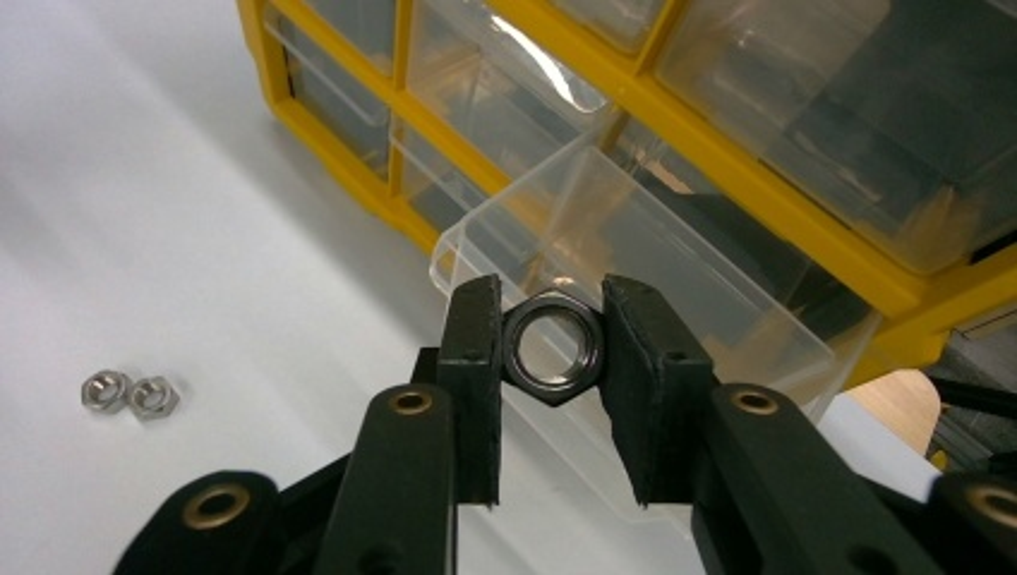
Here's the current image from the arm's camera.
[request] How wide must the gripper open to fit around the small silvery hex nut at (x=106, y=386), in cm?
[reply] 2.4
